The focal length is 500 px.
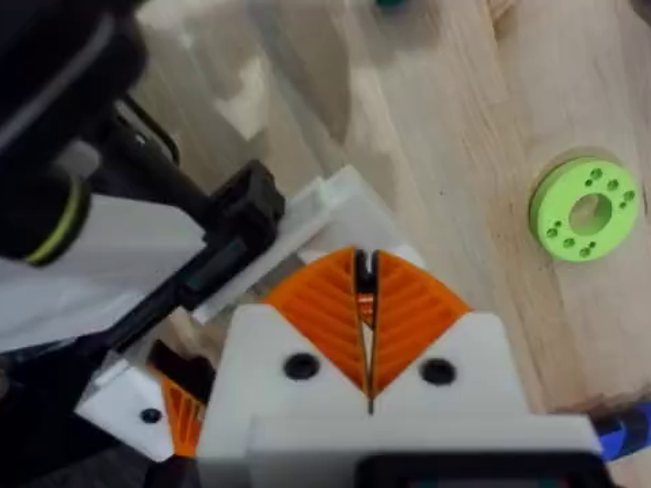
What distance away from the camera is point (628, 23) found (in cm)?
35.4

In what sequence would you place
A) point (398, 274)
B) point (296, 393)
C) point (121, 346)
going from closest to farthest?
point (296, 393) < point (398, 274) < point (121, 346)

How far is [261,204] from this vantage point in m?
0.21

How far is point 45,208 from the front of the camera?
0.351 feet

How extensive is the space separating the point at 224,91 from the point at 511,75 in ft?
0.70

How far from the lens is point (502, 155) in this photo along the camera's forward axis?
15.29 inches

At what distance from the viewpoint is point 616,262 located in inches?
17.10

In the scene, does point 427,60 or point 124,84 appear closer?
point 124,84

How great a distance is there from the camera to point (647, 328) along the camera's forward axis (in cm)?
46.7

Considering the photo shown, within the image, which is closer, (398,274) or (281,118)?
(398,274)

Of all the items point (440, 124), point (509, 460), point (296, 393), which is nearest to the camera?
point (509, 460)

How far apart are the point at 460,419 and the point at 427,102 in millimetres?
315

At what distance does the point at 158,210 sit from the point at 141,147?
0.04 metres

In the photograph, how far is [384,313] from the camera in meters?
0.12

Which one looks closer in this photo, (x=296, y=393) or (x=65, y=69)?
(x=65, y=69)

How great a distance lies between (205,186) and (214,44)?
103mm

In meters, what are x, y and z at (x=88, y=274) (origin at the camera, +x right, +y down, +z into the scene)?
(-0.083, 0.011, 0.180)

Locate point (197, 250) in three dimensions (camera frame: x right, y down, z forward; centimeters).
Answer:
(-5.2, 0.2, 20.7)

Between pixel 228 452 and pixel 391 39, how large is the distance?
32.0cm

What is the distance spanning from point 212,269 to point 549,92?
0.30 metres

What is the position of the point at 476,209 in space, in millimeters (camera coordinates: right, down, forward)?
(126, -29, 405)

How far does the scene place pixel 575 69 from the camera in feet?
1.20

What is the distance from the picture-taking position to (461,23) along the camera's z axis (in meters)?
0.35
